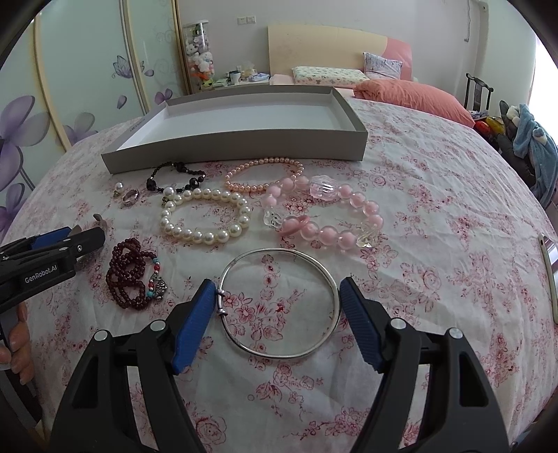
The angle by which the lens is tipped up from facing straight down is 40 deg.
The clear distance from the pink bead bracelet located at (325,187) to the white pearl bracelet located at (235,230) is 1.0 centimetres.
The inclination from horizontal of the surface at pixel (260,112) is 1 deg.
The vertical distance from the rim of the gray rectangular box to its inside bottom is 3.3 centimetres.
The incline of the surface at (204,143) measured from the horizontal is 87 deg.
